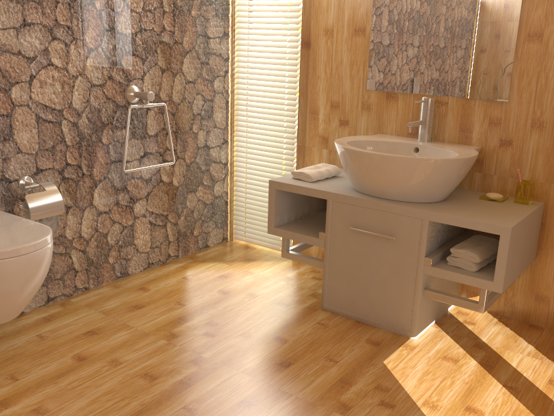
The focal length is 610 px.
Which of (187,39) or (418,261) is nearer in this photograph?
(418,261)

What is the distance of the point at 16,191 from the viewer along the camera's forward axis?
2.55 m

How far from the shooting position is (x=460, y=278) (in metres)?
2.38

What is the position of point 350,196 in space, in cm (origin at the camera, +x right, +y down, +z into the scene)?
(32, -5, 261)

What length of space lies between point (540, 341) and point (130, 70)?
7.32 feet

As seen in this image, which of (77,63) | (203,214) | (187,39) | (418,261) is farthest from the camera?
(203,214)

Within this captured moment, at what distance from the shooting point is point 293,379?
223cm

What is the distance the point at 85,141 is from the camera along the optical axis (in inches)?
109

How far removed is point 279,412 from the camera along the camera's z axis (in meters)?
2.03

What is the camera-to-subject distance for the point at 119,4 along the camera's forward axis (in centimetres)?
280

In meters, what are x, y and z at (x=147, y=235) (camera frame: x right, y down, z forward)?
(-0.67, 0.15, 3.19)

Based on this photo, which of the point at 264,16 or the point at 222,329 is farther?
the point at 264,16

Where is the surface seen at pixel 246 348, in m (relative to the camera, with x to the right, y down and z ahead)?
(-0.12, 0.57, 2.45)

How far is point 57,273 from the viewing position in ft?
9.13

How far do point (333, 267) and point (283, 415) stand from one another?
34.7 inches

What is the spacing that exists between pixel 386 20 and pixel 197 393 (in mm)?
1894

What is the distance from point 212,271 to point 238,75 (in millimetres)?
1128

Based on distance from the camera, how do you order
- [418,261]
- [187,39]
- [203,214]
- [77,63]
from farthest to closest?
1. [203,214]
2. [187,39]
3. [77,63]
4. [418,261]

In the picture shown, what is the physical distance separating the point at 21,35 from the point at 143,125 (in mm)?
726

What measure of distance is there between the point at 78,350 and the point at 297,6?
82.8 inches

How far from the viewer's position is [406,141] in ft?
9.23

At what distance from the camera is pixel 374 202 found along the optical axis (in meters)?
2.55

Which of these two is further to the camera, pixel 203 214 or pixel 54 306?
pixel 203 214
